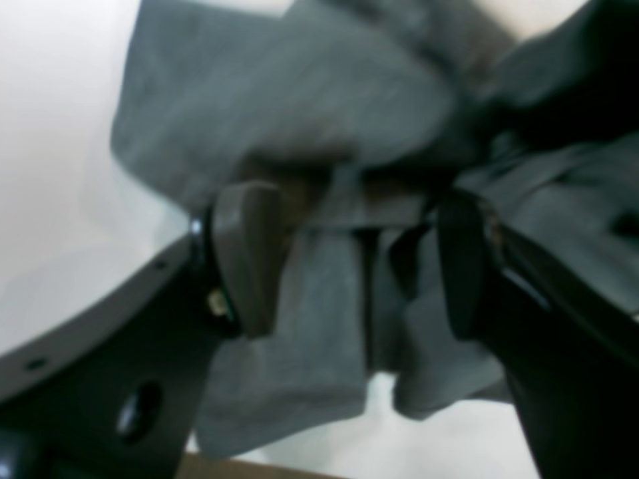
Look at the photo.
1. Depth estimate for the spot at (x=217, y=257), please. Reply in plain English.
0.086 m.
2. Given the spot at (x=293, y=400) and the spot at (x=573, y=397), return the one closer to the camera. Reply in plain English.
Pretty sure it's the spot at (x=573, y=397).
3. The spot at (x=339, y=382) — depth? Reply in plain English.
0.164 m or so.
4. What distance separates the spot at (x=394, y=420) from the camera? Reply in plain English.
0.197 m, roughly.
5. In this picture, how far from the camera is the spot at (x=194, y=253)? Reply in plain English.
The camera is 0.085 m from the spot at (x=194, y=253).
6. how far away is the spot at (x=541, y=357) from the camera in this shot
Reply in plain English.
0.066 m, roughly.
